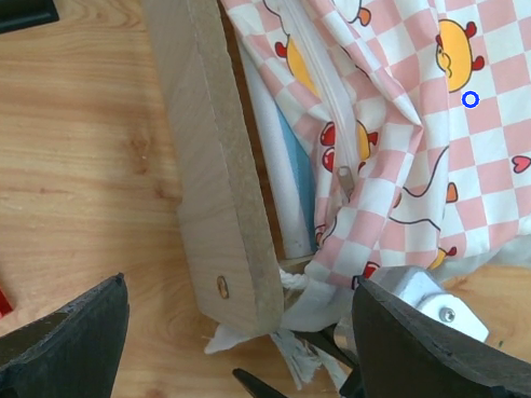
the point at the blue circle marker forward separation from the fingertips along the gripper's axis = 12.7 cm.
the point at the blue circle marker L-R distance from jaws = 11.9 cm to the right.
